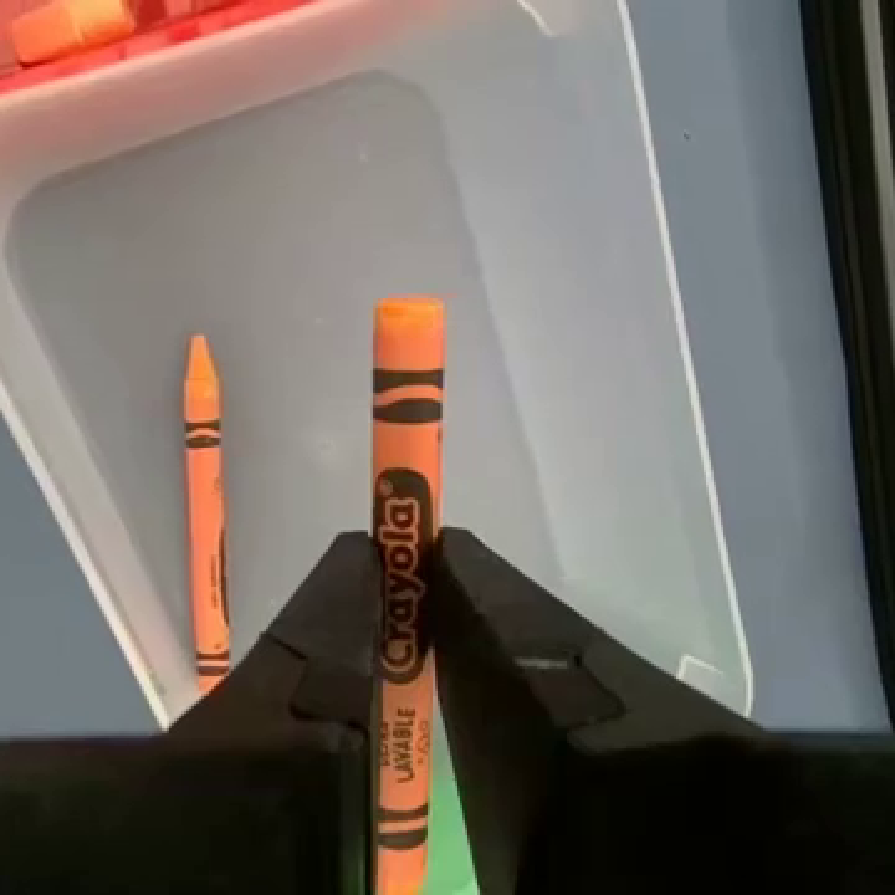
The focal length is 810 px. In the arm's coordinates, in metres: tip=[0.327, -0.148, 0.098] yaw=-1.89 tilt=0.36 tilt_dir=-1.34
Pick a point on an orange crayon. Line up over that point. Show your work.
Orange crayon: pixel (406, 423)
Going straight down, the gripper lands at: (249, 453)
Gap right in the image ≈ -0.004 m
Gap up in the image ≈ 0.023 m
Image right, in the arm's axes = (cos(yaw), sin(yaw)) = (cos(-1.89), sin(-1.89)) = (-0.314, -0.949)
Image up, in the arm's axes = (-sin(yaw), cos(yaw)) = (0.949, -0.314)
Move = gap right × image right + gap up × image up = -0.004 × (-0.314, -0.949) + 0.023 × (0.949, -0.314) = (0.023, -0.003) m
Target = tip + move = (0.327, -0.148) + (0.023, -0.003) = (0.350, -0.151) m
Length of the move = √(0.023² + (-0.003)²) = 0.023 m
Lined up already (within 0.02 m)? 0.023 ≥ 0.02, so no
